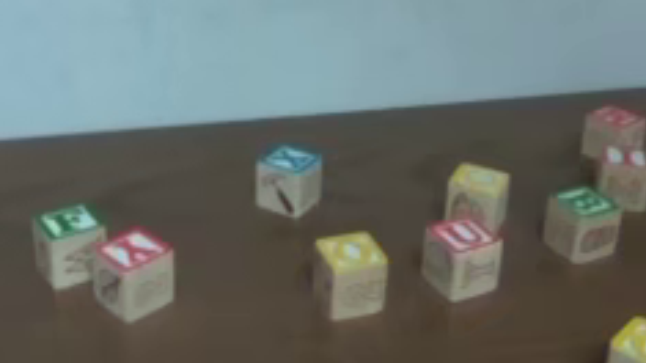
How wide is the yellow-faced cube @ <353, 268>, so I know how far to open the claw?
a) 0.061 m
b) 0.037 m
b
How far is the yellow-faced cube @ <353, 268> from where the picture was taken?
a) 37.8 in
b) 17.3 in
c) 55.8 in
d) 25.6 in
b
